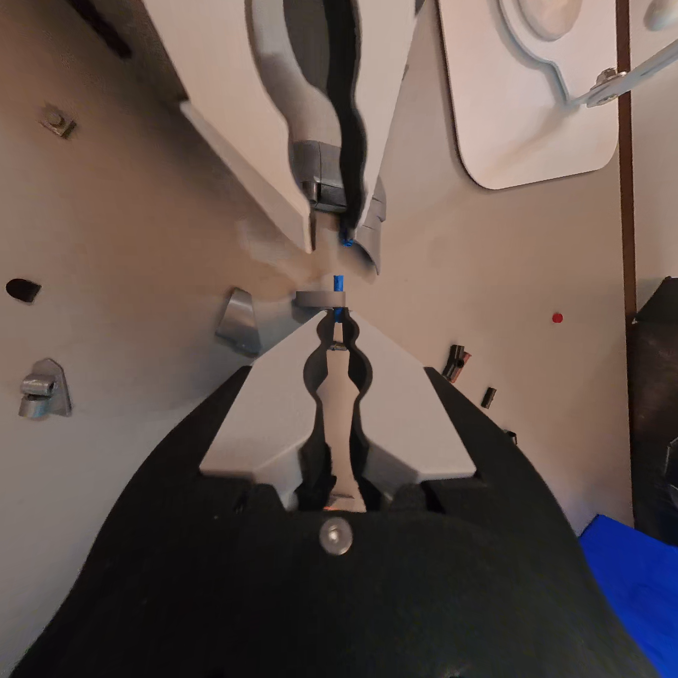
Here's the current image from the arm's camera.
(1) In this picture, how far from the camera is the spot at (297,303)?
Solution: Roughly 5.7 in
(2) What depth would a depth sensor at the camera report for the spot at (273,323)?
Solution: Roughly 5.9 in
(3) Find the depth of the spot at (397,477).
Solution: Roughly 2.6 in
